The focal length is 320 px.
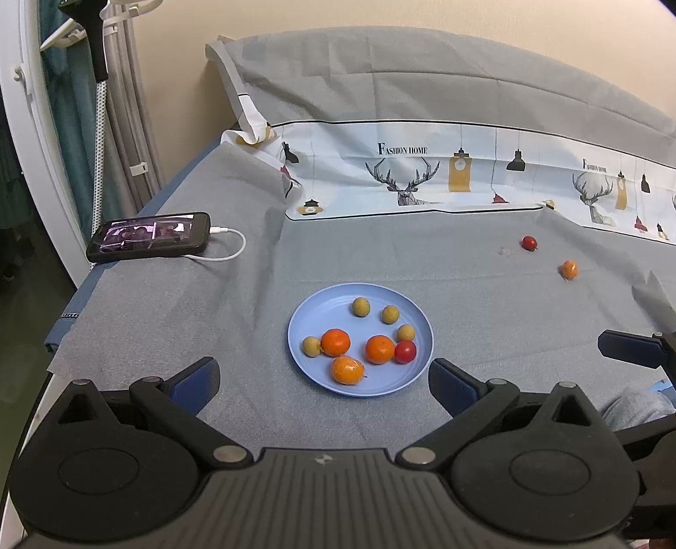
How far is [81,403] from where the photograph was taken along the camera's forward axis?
69 millimetres

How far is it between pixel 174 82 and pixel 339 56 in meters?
0.548

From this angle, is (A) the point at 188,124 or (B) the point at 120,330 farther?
(A) the point at 188,124

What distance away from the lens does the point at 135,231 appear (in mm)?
346

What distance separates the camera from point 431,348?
405 mm

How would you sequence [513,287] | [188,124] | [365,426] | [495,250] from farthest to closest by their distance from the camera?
[188,124] → [495,250] → [513,287] → [365,426]

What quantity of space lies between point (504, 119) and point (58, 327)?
952 mm

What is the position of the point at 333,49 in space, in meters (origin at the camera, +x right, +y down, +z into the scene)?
(-0.006, -0.532, 0.626)

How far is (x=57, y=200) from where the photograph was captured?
711mm

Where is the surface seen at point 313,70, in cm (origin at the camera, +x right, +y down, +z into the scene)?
(-5.3, -48.0, 64.7)

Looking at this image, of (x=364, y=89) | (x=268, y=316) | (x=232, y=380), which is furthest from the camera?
(x=364, y=89)

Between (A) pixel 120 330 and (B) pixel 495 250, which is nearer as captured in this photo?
(A) pixel 120 330

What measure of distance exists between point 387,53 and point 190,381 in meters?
0.786

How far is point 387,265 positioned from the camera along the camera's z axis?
0.581m

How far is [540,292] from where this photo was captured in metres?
0.521

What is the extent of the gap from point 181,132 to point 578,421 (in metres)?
1.143

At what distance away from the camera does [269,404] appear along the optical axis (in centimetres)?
33.9

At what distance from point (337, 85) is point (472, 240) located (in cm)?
46.5

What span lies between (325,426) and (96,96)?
81.5cm

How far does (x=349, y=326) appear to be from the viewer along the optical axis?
0.462m

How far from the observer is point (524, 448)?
0.181 feet

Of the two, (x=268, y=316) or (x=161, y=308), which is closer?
(x=161, y=308)

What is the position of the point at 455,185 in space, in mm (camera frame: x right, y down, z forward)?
(309, -234, 786)
